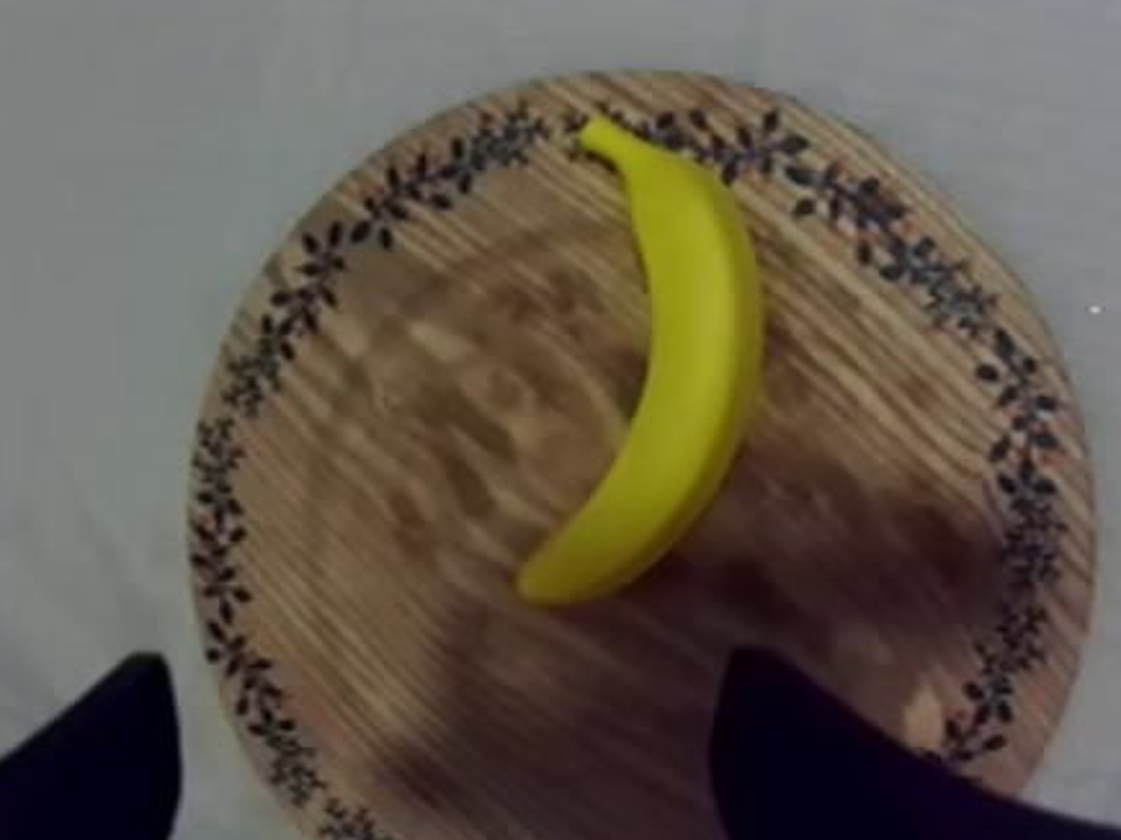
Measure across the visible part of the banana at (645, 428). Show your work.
Physical span ≈ 13.8 cm
Endpoints: (623, 585), (683, 159)
Apparent span = √((683 - 623)² + (585 - 159)²) = 430 px
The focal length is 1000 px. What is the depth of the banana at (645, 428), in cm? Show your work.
Depth = focal length · physical span / apparent span = 1000 · 13.8 / 430 = 32.1 cm
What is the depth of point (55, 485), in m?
0.46
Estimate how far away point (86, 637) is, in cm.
45.9
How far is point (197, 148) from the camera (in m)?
0.42
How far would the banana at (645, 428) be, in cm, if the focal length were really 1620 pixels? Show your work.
Depth = focal length · physical span / apparent span = 1620 · 13.8 / 430 = 52.0 cm
